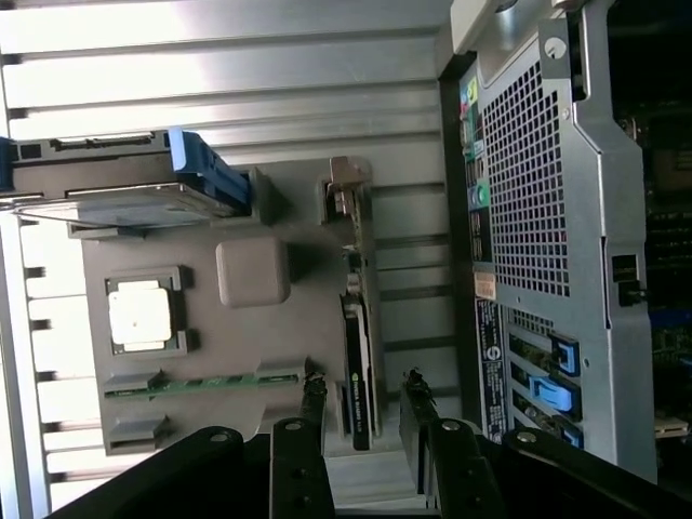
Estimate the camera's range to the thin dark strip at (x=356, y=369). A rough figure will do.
Estimated at 0.25 m.
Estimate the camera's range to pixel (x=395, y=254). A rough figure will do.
Estimated at 0.33 m.
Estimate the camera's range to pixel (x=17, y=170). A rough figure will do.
Estimated at 0.17 m.
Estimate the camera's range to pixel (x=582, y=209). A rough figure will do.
Estimated at 0.17 m.
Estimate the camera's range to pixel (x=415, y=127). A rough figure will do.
Estimated at 0.33 m.
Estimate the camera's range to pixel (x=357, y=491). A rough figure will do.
Estimated at 0.33 m.
